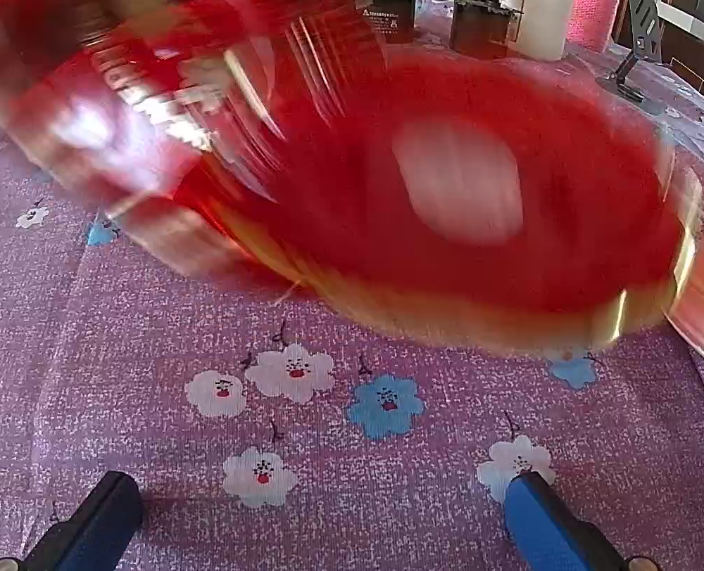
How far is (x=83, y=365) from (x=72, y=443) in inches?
1.17

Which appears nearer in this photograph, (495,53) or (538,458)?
(538,458)

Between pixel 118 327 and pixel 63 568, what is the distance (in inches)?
3.83

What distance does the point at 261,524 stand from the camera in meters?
0.098

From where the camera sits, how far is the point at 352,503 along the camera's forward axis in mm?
104

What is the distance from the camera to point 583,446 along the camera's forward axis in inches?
4.59

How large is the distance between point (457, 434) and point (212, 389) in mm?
75

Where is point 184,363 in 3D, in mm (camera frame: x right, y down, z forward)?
(-54, 24, 131)

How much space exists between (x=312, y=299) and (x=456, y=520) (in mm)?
85

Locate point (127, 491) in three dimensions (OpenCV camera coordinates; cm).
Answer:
(-5.7, 5.1, 8.9)

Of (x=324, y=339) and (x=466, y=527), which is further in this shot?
(x=324, y=339)

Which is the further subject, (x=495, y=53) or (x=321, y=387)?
(x=495, y=53)

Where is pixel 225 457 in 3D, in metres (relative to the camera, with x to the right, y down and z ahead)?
(-0.035, 0.047, 0.110)

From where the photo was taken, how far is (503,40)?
0.358 meters

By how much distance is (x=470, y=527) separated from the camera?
100 millimetres

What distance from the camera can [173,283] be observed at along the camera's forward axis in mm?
154

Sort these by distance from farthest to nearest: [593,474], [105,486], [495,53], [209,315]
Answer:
[495,53]
[209,315]
[593,474]
[105,486]

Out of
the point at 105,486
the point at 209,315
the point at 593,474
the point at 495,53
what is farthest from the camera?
the point at 495,53

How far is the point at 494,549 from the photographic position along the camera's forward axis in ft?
0.312

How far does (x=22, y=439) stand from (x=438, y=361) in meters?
0.141

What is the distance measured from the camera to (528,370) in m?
0.136

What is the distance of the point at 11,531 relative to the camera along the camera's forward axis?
83 millimetres
